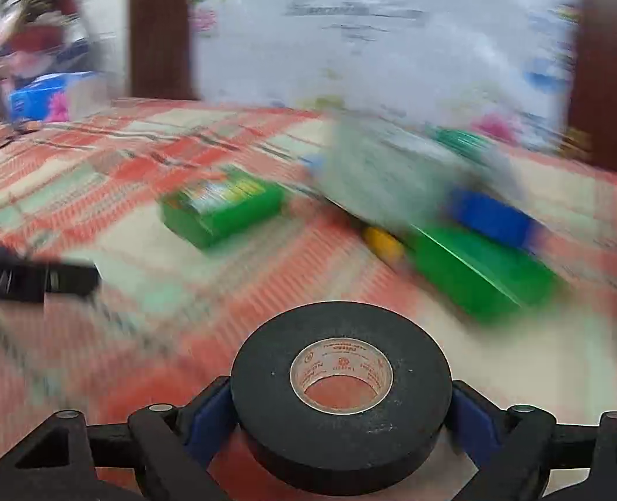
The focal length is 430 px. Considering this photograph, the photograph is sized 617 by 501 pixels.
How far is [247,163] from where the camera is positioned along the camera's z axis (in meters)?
0.35

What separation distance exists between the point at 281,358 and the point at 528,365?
0.12m

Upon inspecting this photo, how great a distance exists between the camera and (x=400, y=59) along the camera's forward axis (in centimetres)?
44.2

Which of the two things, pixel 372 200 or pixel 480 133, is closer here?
pixel 372 200

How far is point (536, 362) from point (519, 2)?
1.229 feet

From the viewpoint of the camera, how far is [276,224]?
26.4 centimetres

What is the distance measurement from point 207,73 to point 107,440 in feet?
1.92

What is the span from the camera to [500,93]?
407 mm

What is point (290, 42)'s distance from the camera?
1.618ft

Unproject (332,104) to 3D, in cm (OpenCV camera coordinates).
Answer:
(2.7, -17.9, 50.9)

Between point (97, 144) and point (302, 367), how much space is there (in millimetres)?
407

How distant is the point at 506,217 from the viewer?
212 millimetres

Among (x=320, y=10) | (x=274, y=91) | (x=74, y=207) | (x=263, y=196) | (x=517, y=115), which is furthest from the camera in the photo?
(x=274, y=91)

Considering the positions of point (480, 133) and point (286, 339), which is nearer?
point (286, 339)

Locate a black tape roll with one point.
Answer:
(342, 393)

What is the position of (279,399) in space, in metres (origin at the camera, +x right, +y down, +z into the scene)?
(-0.008, 0.037, 0.104)

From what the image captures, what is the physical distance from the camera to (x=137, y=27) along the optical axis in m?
0.60

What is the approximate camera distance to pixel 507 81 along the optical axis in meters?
0.40
